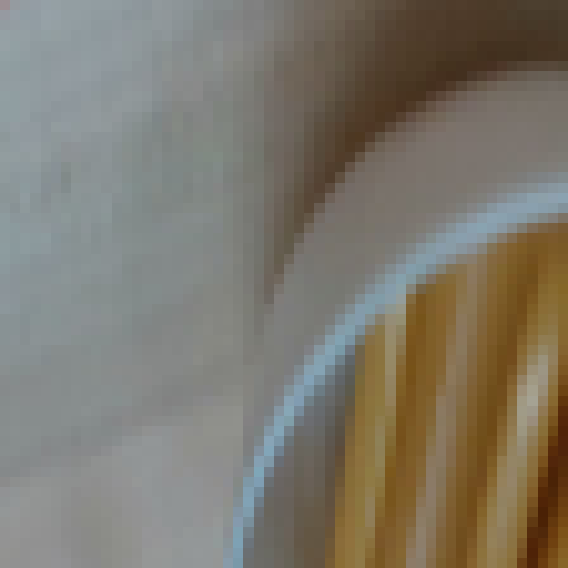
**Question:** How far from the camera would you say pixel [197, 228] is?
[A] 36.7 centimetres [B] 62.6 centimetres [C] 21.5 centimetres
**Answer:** C

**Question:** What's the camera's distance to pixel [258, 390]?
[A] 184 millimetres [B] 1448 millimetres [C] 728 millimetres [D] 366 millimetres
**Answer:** A

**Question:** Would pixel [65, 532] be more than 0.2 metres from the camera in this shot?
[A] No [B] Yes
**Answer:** B

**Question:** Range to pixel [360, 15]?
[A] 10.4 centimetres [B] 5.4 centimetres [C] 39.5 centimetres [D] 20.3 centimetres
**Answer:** D

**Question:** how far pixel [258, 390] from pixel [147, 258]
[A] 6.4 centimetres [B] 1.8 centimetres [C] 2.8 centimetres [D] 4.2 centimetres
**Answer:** D

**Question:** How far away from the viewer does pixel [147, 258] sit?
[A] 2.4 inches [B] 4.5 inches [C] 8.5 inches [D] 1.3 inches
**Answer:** C

